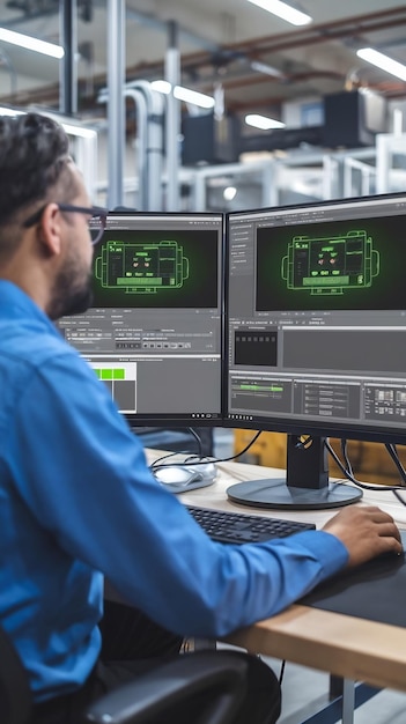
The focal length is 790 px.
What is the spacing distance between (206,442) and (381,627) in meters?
1.49

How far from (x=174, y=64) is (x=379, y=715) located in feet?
15.7

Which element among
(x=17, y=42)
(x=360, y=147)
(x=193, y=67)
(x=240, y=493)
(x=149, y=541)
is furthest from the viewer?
(x=193, y=67)

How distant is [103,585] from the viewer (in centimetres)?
106

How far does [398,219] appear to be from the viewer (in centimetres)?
133

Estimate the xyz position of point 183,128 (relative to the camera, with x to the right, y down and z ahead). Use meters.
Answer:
(-0.18, -2.11, 7.11)

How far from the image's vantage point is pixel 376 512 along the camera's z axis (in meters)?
1.13

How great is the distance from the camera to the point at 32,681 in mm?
828

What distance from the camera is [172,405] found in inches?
62.1

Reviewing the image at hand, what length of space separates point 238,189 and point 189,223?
7178 millimetres

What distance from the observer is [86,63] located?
845 cm

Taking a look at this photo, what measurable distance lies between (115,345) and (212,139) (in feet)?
18.2

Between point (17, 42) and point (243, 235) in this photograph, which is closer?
point (243, 235)

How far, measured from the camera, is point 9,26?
729 cm

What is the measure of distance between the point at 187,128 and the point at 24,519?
657cm

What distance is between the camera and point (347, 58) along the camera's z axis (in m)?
8.65

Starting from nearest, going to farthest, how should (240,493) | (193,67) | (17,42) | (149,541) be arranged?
1. (149,541)
2. (240,493)
3. (17,42)
4. (193,67)

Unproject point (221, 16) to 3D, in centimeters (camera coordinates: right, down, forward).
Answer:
(17, -325, 740)

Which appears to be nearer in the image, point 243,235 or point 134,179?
point 243,235

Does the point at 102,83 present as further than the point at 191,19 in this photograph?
Yes

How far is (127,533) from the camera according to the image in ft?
2.62

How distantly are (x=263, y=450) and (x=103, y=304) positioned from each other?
60.1 inches

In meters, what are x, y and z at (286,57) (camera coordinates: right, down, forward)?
(0.89, -3.26, 8.41)
